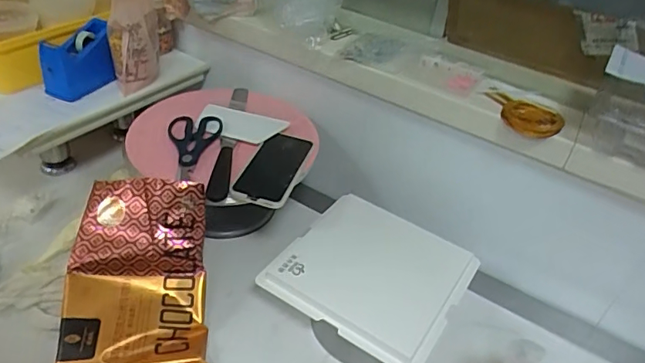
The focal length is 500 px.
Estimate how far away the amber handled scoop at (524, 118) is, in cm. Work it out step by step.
Edge pixels: (483, 94), (564, 120)
Actual span parallel to the image plane ≈ 11.9 cm
Span in pixels = √((564 − 483)² + (120 − 94)²) = 85 px
Depth = focal length × actual span ÷ span in pixels = 500 × 11.9 ÷ 85 = 70.0 cm
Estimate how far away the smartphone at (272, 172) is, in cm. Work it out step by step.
Edge pixels: (290, 136), (252, 201)
Actual span parallel to the image plane ≈ 11.2 cm
Span in pixels = √((290 − 252)² + (201 − 136)²) = 75 px
Depth = focal length × actual span ÷ span in pixels = 500 × 11.2 ÷ 75 = 74.7 cm
